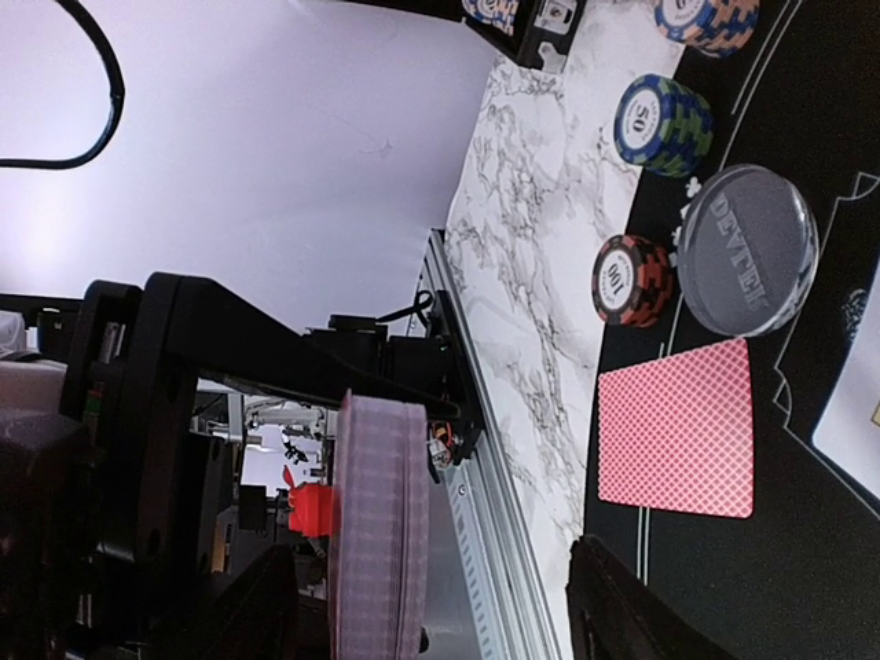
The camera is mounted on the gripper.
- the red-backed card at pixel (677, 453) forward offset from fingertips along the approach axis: 2.6 inches
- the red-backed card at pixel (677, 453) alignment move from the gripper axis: 3.9 inches to the right, then 1.2 inches down
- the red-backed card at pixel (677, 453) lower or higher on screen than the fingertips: higher
